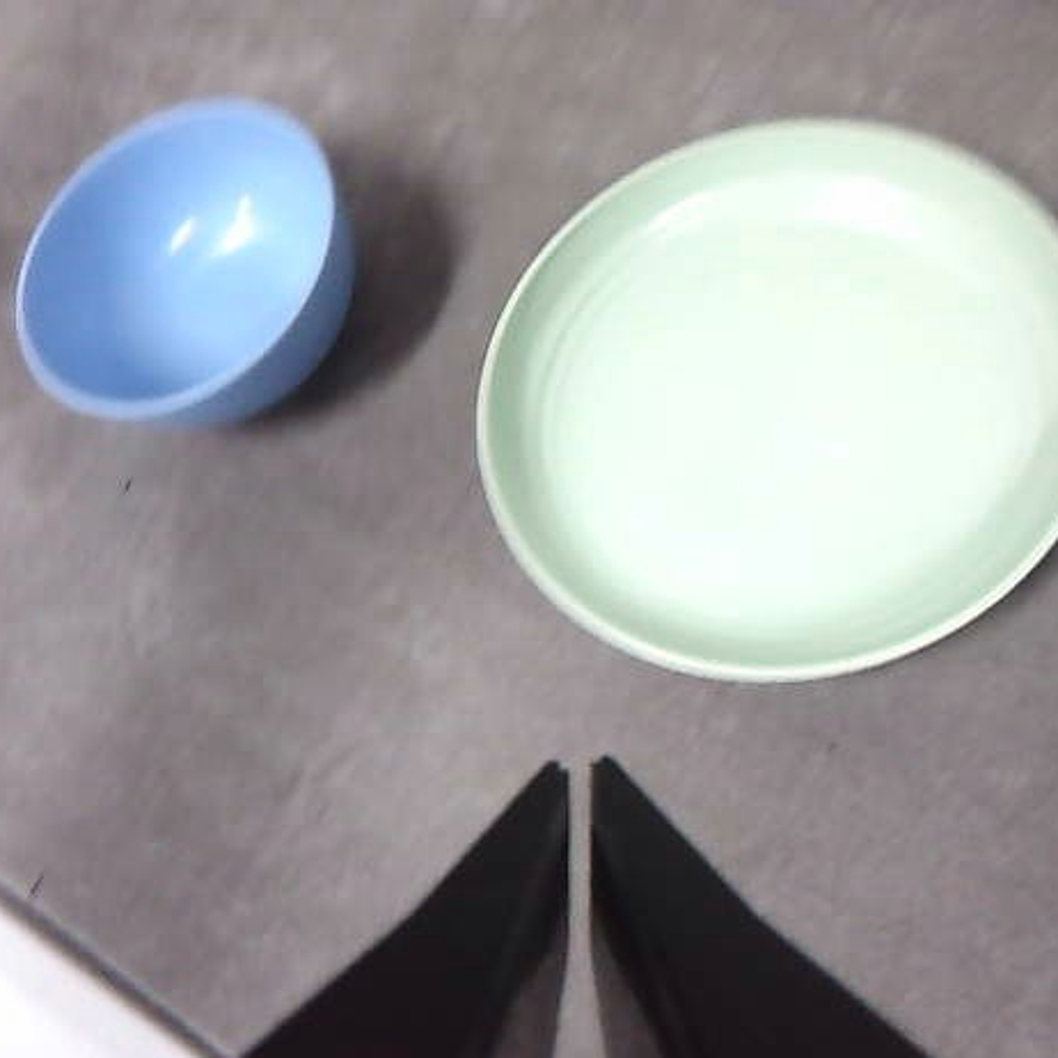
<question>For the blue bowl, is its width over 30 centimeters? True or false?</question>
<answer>false</answer>
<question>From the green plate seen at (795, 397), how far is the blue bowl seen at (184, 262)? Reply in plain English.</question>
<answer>About 26.0 centimeters apart.</answer>
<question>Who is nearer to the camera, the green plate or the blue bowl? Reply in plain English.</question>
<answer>The green plate.</answer>
